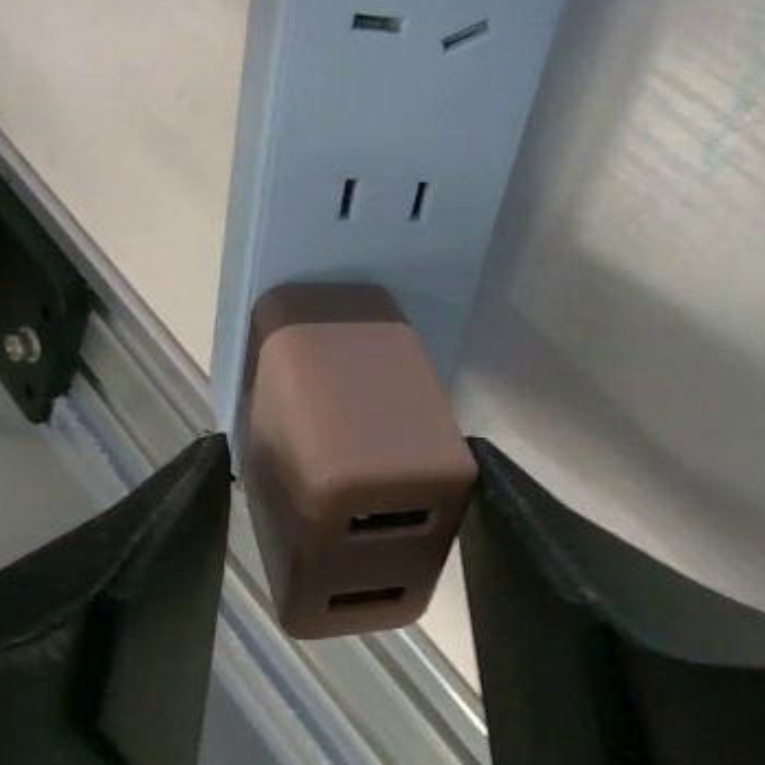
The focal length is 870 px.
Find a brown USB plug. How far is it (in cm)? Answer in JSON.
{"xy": [350, 473], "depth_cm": 11.7}
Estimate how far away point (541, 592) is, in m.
0.085
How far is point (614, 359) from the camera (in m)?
0.164
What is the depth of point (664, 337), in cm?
15.6
